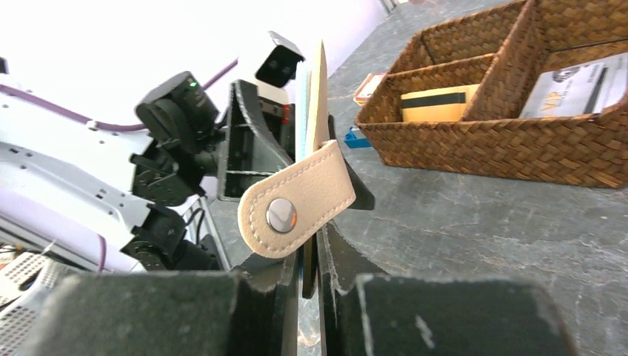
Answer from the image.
the surface at [266, 135] observed depth = 9.9 inches
the surface at [549, 257] range from camera = 9.7 inches
the surface at [41, 153] observed depth = 15.2 inches
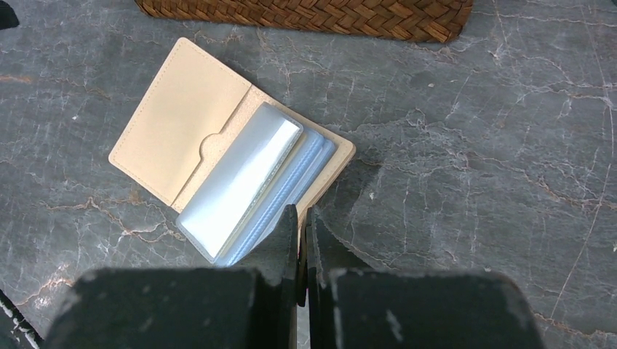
the surface at [262, 21] observed depth = 8.7 inches
the surface at [336, 60] range from camera = 8.2 inches
the surface at [46, 67] observed depth = 11.8 inches
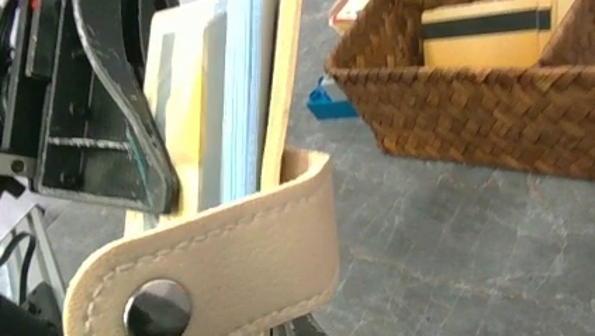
the surface at [494, 97] observed depth = 12.2 inches
the surface at [328, 132] range from camera = 19.3 inches
the surface at [523, 238] observed depth = 12.6 inches
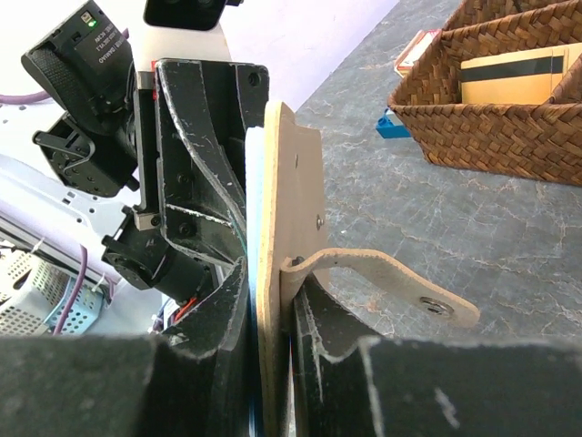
the surface at [188, 309] observed depth = 20.9 inches
the surface at [383, 82] range from camera = 22.3 inches
the surface at [3, 150] observed depth = 13.6 inches
